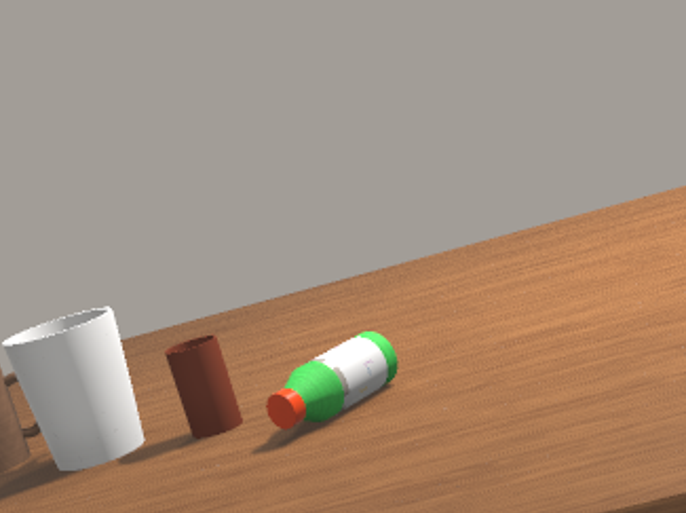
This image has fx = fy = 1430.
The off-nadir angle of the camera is 82°.
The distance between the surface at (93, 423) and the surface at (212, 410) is 0.106 m.
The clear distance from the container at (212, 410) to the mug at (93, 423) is 0.047 m.
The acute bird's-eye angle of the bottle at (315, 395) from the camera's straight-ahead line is 41°.
